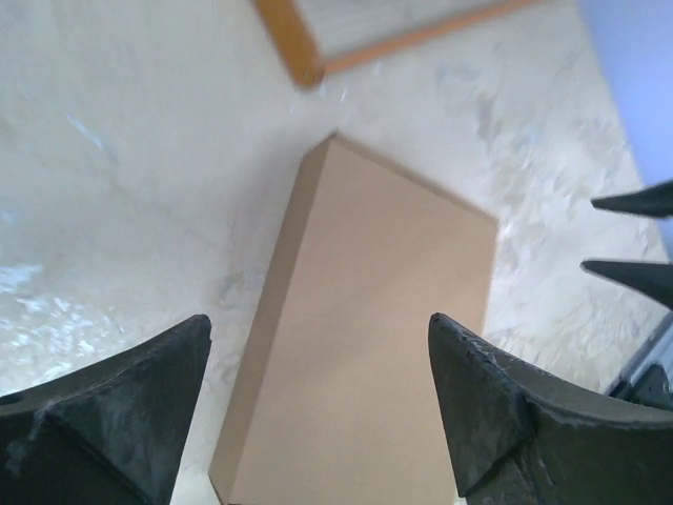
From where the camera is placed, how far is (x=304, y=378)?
0.891 feet

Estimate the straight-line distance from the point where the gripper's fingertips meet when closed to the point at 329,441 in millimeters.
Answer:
162

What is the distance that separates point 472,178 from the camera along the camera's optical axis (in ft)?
1.497

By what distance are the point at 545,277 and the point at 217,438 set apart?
40.9cm

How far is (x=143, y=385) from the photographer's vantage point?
0.314 ft

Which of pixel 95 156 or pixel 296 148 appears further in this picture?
pixel 296 148

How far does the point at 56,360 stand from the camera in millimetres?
259

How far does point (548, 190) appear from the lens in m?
0.519

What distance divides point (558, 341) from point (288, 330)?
383 mm

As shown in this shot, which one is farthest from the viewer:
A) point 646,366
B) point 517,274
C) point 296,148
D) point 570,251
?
point 646,366

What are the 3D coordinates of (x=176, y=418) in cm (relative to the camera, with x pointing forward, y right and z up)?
(11.5, -4.7, -4.6)

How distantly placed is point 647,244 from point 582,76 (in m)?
0.274

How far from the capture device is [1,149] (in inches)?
10.13

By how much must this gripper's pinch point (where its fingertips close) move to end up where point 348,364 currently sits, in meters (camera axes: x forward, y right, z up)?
(0.140, 0.013, -0.051)

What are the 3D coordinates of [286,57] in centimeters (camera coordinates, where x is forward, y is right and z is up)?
(35.0, -4.8, 17.1)

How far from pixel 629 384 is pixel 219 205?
583 mm

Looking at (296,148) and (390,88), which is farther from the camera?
(390,88)

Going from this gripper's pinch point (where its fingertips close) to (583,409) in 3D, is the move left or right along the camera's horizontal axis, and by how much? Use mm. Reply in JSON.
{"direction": "right", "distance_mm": 47}

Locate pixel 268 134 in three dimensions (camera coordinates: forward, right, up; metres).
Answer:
(0.345, -0.062, 0.103)

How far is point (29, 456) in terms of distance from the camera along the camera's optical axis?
6.1cm

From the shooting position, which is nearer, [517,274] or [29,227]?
[29,227]

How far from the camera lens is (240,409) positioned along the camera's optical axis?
278 mm

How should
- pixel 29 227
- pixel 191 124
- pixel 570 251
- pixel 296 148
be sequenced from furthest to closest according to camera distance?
1. pixel 570 251
2. pixel 296 148
3. pixel 191 124
4. pixel 29 227

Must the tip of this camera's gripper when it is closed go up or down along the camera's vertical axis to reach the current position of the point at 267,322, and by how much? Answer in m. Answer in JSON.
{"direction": "down", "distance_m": 0.022}

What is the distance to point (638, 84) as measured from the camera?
604mm

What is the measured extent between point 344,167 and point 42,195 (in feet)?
0.667

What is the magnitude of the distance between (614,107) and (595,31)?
0.395 ft
